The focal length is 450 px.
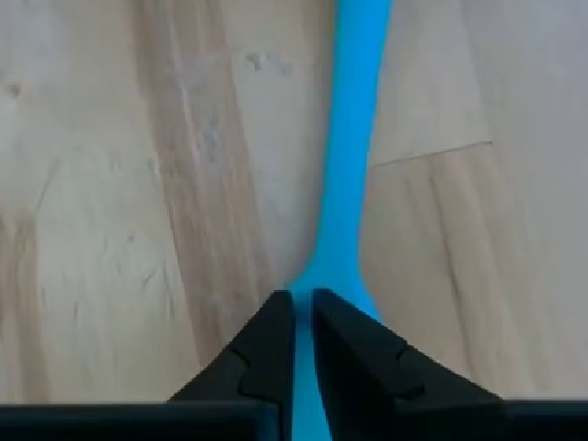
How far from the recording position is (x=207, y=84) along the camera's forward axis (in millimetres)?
114

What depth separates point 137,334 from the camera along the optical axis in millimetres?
107

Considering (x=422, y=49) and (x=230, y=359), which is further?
(x=422, y=49)

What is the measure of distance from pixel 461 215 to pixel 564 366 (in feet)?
0.168

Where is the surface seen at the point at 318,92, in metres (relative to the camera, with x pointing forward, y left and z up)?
(0.120, -0.006, 0.034)

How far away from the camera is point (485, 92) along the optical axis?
0.421ft

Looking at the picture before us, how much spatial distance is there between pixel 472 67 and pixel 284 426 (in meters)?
0.108

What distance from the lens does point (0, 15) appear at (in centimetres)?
10.5

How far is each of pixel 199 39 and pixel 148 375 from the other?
87 mm

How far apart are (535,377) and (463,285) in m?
0.033

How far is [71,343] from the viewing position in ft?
0.343

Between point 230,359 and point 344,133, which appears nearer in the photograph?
point 230,359

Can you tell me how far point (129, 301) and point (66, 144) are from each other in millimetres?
43

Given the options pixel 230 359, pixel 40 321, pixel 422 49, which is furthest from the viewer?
pixel 422 49

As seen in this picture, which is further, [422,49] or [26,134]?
[422,49]

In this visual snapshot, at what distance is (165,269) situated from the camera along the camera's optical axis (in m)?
0.110

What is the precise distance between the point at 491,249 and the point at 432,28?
63mm

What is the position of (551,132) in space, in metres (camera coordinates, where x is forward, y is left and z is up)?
(0.132, -0.072, 0.025)

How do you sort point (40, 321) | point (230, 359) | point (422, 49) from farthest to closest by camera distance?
point (422, 49), point (40, 321), point (230, 359)

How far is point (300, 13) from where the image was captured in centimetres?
12.0

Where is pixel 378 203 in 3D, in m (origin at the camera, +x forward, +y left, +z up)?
(0.122, -0.023, 0.005)

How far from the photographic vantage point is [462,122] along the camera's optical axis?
4.99 inches

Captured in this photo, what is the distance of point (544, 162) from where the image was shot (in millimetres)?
131
